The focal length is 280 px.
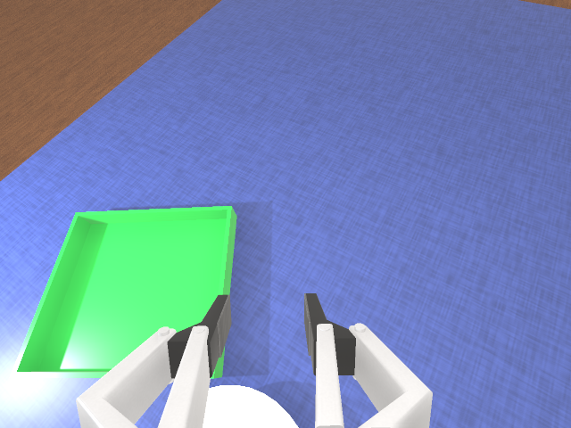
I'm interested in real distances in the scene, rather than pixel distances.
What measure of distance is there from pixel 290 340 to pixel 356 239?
0.14 m

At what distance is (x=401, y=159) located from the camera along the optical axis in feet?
1.33

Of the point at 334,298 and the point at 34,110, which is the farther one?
the point at 34,110

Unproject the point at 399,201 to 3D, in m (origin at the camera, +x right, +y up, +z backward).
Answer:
(0.153, 0.017, -0.374)

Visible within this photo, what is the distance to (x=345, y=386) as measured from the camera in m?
0.28

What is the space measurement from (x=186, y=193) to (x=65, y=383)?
0.26m

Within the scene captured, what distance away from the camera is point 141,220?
0.39 meters

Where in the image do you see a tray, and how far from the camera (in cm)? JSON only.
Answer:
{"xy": [127, 287], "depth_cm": 34.6}

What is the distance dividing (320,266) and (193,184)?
22.4cm

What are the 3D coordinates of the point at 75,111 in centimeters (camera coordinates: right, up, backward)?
(-144.1, 70.1, -191.3)

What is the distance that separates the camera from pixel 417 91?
469mm

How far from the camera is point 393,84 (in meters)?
0.48

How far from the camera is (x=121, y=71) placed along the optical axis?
208.7 cm

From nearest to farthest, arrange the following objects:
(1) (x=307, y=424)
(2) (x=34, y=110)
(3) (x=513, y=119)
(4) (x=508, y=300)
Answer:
(1) (x=307, y=424) → (4) (x=508, y=300) → (3) (x=513, y=119) → (2) (x=34, y=110)

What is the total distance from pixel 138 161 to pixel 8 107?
95.87 inches

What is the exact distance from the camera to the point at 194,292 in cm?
33.6

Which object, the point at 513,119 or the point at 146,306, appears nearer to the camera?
the point at 146,306

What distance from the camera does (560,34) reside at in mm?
507
